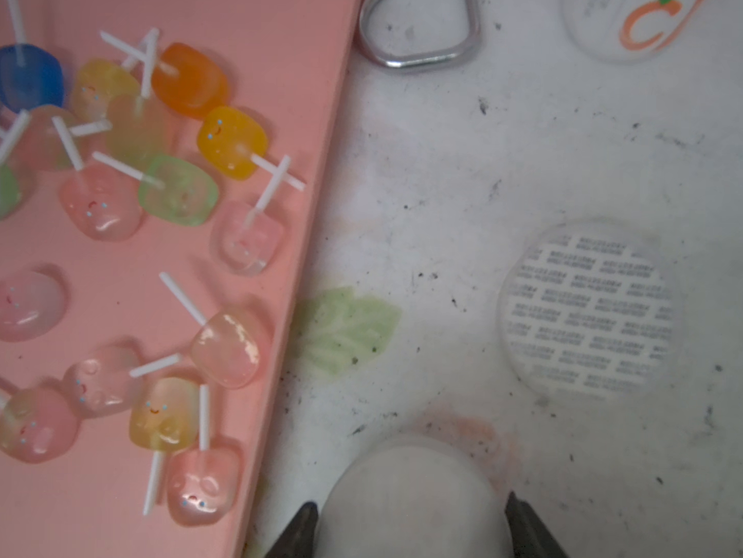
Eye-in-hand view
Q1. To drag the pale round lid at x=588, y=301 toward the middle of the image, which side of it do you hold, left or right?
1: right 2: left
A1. 2

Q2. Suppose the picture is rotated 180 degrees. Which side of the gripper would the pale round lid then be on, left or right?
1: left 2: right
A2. 1

